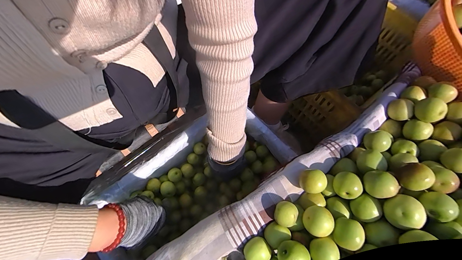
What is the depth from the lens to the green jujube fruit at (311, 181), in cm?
27.2
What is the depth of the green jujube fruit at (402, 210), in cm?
23.4
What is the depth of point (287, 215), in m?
0.246
